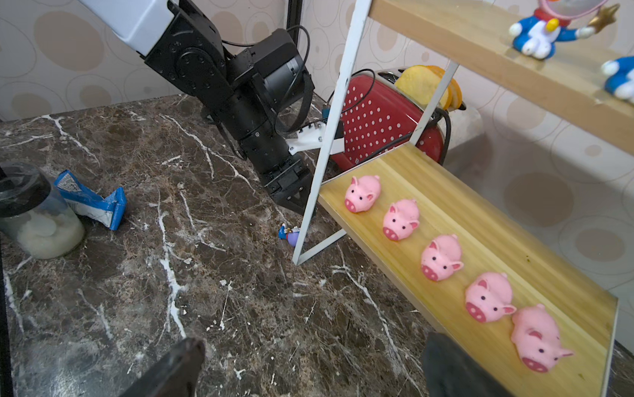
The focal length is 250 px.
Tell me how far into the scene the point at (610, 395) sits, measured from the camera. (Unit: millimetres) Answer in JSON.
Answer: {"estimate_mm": 371}
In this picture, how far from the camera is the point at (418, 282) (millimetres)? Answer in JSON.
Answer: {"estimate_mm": 239}
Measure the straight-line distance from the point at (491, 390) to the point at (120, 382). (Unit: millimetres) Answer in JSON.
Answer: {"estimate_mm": 362}
